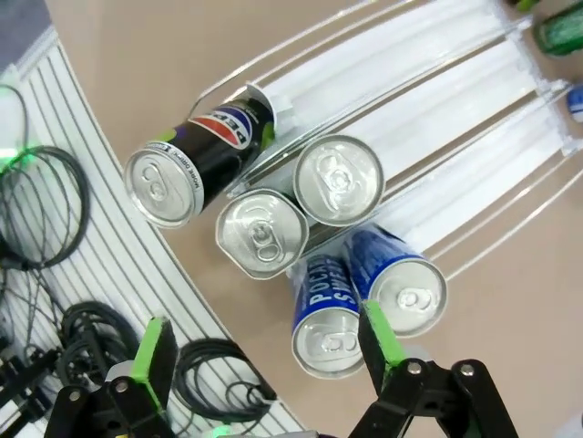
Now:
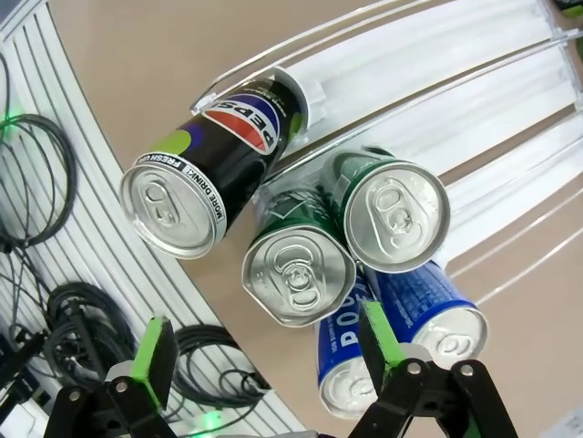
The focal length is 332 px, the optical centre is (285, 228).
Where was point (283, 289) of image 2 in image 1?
[250, 245]
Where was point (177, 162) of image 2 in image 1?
[165, 146]
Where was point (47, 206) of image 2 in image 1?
[62, 230]
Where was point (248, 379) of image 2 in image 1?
[253, 391]
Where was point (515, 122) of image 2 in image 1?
[473, 111]
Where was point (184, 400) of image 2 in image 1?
[193, 415]
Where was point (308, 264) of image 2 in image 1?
[268, 222]
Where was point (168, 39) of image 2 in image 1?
[166, 69]
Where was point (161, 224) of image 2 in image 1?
[154, 199]
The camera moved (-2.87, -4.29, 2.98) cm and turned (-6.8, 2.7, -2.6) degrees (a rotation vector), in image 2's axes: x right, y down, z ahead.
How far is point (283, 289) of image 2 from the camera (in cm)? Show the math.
Match in image 1: (250, 245)
Lens distortion: small
Corrected for the turn = (250, 245) rotated by (6.8, -2.7, 2.6) degrees = (234, 204)
Disparity in y = 204 - 289 = -85 px
Pixels from centre = 204 - 228 = -24 px
Depth = (focal length * move down - pixels from centre * move ahead) / disparity = (332 * (-4.29) - (-24) * 2.98) / (-85) = (-1424.28 - (-71.52)) / (-85) = -1352.76 / (-85) = 15.9 cm
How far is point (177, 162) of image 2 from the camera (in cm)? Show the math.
Match in image 1: (165, 146)
Lens distortion: too large to triangulate
Depth by eye ≈ 13.6 cm
